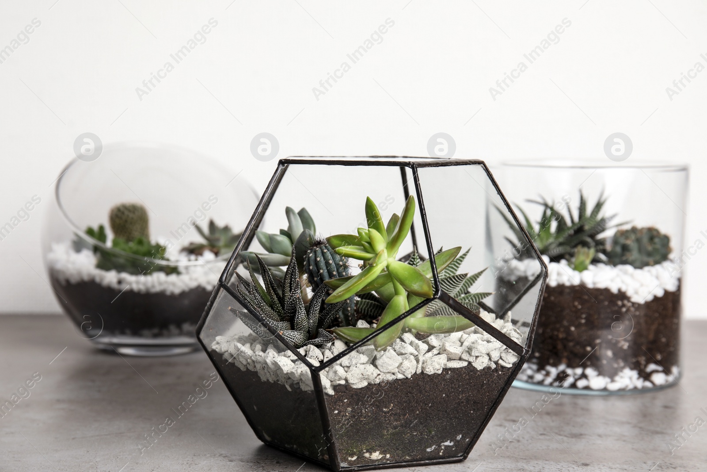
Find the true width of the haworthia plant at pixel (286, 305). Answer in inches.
Roughly 2.4 in
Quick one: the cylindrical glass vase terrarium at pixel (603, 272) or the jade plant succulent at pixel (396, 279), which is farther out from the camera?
The cylindrical glass vase terrarium
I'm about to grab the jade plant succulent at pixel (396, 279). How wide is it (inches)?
Roughly 3.0 in
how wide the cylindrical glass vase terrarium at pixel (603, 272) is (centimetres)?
Roughly 12.4 cm
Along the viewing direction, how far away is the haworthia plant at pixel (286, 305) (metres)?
Roughly 0.518 m
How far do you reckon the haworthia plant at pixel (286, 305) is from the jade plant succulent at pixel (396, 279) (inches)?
Roughly 2.5 in
